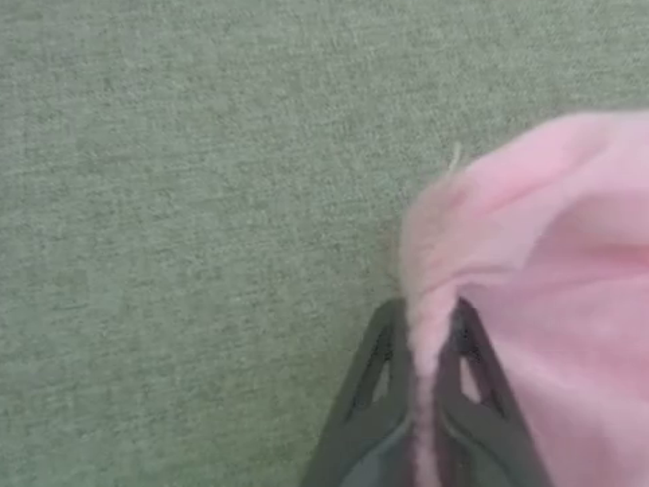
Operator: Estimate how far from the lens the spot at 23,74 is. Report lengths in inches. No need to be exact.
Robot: About 6 inches
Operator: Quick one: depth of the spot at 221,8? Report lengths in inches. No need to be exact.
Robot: About 6 inches
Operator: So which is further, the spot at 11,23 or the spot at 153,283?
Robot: The spot at 11,23
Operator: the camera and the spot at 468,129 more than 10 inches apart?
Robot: No
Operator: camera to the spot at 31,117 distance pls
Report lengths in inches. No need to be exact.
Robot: About 6 inches
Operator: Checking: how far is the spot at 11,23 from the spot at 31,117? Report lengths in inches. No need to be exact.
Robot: About 1 inch
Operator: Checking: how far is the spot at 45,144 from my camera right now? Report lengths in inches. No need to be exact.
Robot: About 6 inches
